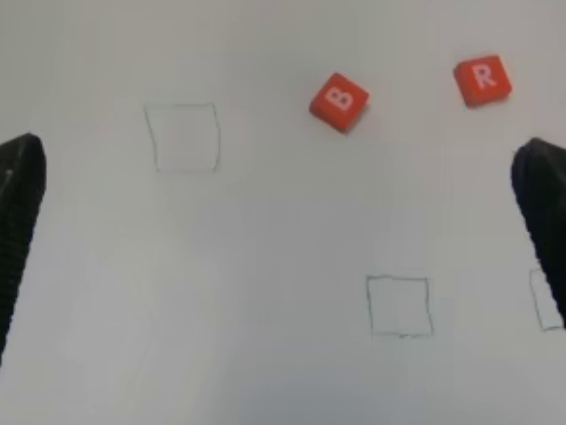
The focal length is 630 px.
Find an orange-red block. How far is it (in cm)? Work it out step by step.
Location: (483, 84)
Edge pixels: (460, 89), (505, 72)
Apparent size = sqrt((505 - 460)^2 + (89 - 72)^2) = 48 px
Physical size ≈ 3.3 cm
Depth = focal length * physical size / apparent size = 630 * 3.3 / 48 = 43.3 cm
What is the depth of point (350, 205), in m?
0.42
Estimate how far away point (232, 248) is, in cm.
40.7
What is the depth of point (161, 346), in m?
0.39
